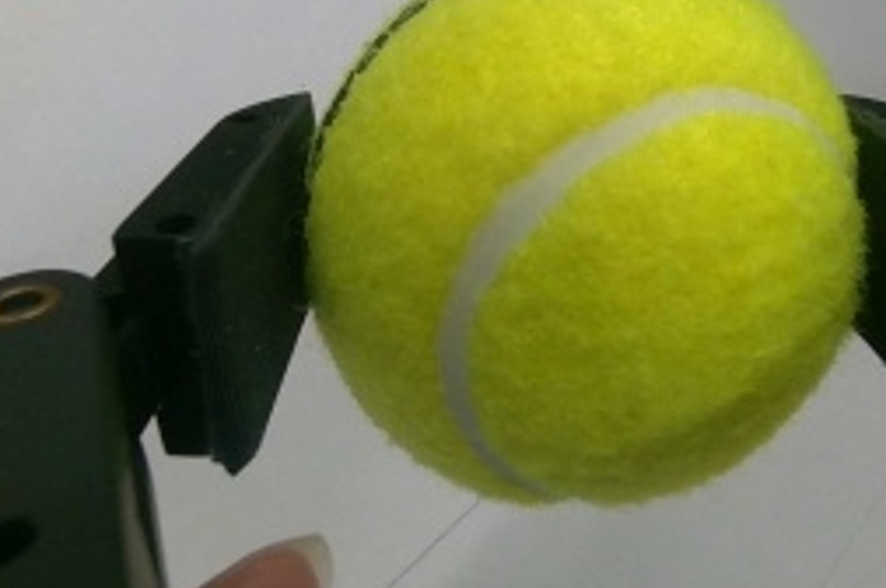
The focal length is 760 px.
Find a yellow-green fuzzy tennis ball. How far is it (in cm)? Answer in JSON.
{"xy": [586, 211], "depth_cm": 7.3}
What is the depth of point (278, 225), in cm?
9.2
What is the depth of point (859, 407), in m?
0.279
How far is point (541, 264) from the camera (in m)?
0.074
